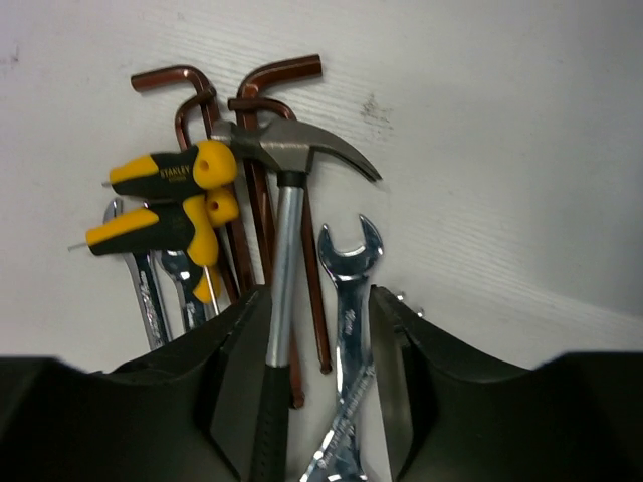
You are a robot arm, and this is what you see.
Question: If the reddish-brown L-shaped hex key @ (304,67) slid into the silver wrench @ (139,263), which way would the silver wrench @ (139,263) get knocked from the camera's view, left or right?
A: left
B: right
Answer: A

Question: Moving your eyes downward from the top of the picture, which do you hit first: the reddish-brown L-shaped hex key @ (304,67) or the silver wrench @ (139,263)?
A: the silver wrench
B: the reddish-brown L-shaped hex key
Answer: B

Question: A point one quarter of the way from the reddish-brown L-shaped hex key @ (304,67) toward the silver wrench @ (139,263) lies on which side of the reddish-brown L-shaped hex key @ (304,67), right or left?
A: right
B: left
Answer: B

